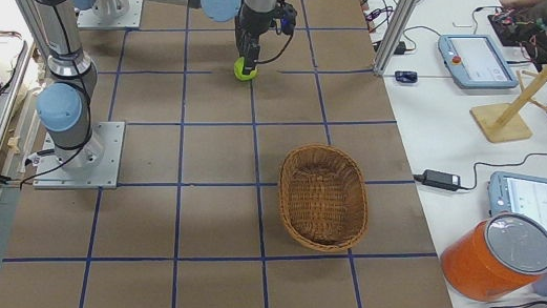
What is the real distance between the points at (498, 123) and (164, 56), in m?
1.231
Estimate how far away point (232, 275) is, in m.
1.037
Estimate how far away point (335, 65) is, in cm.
144.0
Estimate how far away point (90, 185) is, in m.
1.177
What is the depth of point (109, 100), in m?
1.355
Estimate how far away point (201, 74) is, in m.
1.420
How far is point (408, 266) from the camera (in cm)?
104.8
